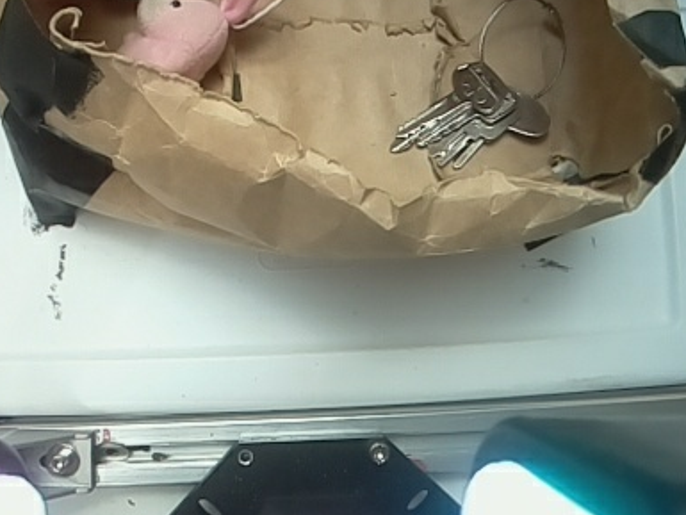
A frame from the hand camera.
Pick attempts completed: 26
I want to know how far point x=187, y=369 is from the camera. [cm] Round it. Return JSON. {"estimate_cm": 27}
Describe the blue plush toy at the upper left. The plush toy at the upper left is pink, not blue.
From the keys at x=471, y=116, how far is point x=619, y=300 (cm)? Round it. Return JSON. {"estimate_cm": 12}
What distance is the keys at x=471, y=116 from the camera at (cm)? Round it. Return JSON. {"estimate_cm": 30}
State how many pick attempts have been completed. 26 pick attempts
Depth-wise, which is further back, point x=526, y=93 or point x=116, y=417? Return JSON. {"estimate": "point x=526, y=93"}
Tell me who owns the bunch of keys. Can't tell from the photo.
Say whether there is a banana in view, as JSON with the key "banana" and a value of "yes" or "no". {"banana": "no"}
